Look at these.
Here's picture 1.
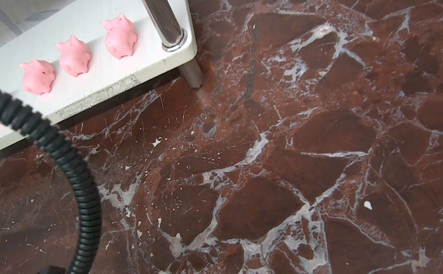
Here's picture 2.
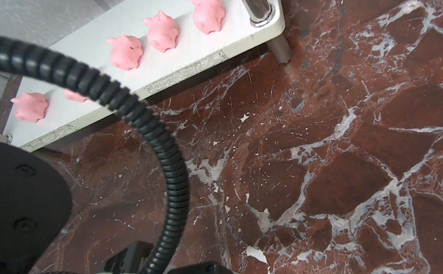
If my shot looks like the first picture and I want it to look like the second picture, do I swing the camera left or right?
left
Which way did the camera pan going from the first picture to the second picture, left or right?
left
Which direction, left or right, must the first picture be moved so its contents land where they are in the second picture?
right
